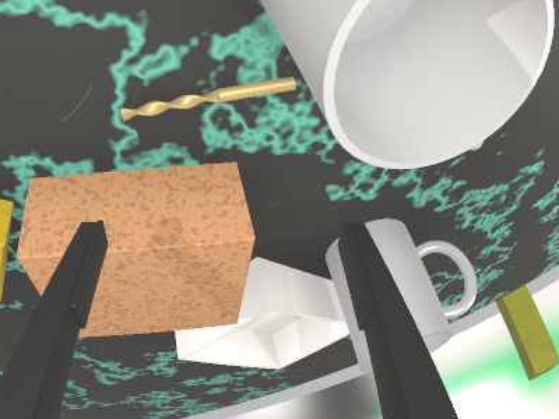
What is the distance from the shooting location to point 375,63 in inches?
7.09

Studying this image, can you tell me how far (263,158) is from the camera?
244mm

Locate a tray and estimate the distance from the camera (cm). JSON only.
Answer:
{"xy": [271, 328], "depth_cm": 44.9}

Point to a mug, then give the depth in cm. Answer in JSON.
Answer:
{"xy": [418, 30], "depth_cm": 17.5}

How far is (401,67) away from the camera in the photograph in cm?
17.4

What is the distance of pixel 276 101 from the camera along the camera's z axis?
21.3cm

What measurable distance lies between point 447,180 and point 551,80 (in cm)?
11.1

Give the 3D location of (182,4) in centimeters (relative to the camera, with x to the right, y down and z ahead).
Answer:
(-3.9, -8.5, 15.9)

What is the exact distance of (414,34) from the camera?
0.581ft

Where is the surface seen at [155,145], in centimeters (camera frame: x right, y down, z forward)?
(-6.5, -3.4, 21.6)

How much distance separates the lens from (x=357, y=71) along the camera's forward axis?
0.18 metres

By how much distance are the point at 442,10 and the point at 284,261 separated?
23.2 centimetres

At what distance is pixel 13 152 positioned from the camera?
0.19 meters

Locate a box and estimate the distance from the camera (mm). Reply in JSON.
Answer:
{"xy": [153, 240], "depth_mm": 197}

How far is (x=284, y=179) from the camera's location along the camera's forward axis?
0.26m
